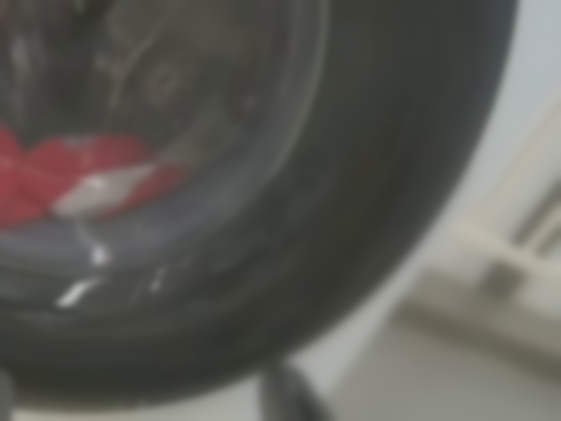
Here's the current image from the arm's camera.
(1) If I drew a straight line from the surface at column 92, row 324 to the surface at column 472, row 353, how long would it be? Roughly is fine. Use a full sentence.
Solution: The vector from the surface at column 92, row 324 to the surface at column 472, row 353 has a length of 133 centimetres.
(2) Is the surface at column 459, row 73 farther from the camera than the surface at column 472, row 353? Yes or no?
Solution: no
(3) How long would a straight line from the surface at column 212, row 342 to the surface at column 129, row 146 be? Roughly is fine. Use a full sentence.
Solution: distance from the surface at column 212, row 342 to the surface at column 129, row 146 is roughly 15 centimetres
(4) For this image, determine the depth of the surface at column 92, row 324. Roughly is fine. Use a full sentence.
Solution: From where the picture was taken, the surface at column 92, row 324 is about 43 centimetres away.
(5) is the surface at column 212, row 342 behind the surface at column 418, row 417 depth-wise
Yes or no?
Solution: no
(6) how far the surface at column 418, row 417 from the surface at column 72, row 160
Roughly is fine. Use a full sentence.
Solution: Between the surface at column 418, row 417 and the surface at column 72, row 160, the distance is 99 centimetres.
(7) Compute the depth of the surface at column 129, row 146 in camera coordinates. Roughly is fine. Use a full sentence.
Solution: The surface at column 129, row 146 sits 45 centimetres from the camera.
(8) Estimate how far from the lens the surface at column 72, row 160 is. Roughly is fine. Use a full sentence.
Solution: In camera coordinates, the surface at column 72, row 160 has a depth of 44 centimetres.
